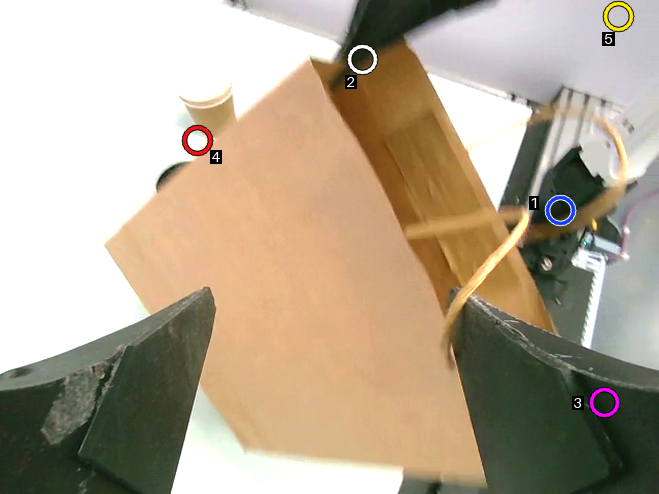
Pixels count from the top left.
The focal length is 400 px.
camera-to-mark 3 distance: 6.4 cm
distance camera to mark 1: 56.2 cm
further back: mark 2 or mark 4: Mark 4
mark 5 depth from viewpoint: 63.8 cm
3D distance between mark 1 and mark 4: 58.1 cm
